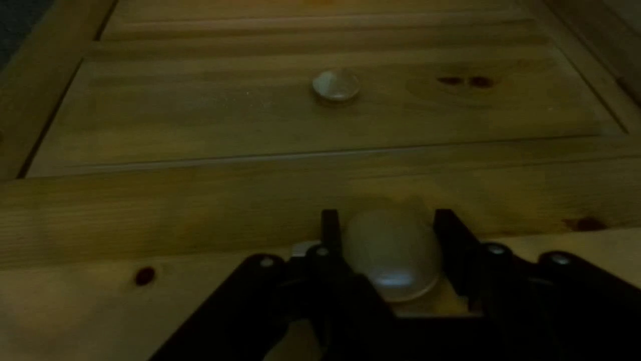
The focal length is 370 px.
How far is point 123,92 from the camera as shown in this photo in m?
0.35

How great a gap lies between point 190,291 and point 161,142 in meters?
0.18

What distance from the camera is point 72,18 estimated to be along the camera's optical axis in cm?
43.3

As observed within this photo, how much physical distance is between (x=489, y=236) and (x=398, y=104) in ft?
0.49

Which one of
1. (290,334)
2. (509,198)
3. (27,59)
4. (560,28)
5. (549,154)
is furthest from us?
(560,28)

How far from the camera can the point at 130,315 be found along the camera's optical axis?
15.9 cm

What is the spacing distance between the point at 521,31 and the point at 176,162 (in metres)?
0.41

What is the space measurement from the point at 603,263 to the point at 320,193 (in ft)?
0.55

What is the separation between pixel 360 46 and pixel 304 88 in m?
0.10

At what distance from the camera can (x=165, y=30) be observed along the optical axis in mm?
421

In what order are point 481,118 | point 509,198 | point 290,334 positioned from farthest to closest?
point 481,118 → point 509,198 → point 290,334

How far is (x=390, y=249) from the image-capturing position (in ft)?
0.52

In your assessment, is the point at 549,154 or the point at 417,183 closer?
the point at 417,183

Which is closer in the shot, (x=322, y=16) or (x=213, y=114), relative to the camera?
(x=213, y=114)

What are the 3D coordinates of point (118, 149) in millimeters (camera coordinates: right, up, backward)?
(-168, 27, -302)

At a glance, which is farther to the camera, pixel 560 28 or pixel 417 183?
pixel 560 28

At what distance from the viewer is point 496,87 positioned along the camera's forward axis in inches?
14.50

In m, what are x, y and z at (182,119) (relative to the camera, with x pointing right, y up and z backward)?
(-0.125, 0.056, -0.328)

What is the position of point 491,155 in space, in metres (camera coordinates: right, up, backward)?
(0.140, 0.022, -0.305)

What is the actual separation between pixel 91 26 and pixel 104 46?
0.169 ft

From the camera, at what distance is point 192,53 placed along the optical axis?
15.48 inches

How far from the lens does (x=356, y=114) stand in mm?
336

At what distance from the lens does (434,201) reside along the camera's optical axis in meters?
0.27
